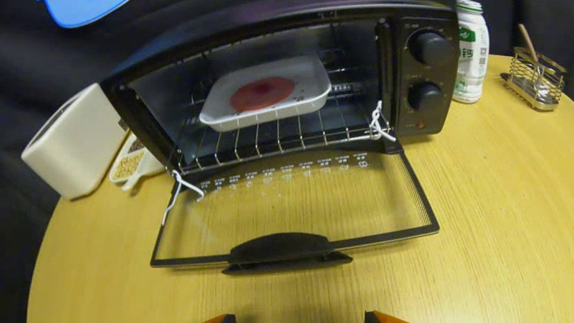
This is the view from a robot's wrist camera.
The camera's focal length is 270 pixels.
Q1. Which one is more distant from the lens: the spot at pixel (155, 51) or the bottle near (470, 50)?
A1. the bottle near (470, 50)

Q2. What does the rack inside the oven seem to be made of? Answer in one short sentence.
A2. It seems to be made of metal wire.

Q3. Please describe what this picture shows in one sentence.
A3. A black toaster oven stands open on a wooden-looking table, with a white tray holding something round and red on its rack and a few other items around it.

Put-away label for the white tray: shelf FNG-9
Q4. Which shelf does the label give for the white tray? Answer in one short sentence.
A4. The label gives shelf FNG-9 for the white tray.

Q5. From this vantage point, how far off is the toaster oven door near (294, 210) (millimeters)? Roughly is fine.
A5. around 279 millimeters

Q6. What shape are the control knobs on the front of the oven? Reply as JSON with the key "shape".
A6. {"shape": "round"}

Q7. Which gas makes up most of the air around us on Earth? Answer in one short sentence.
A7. Nitrogen makes up most of Earth's air.

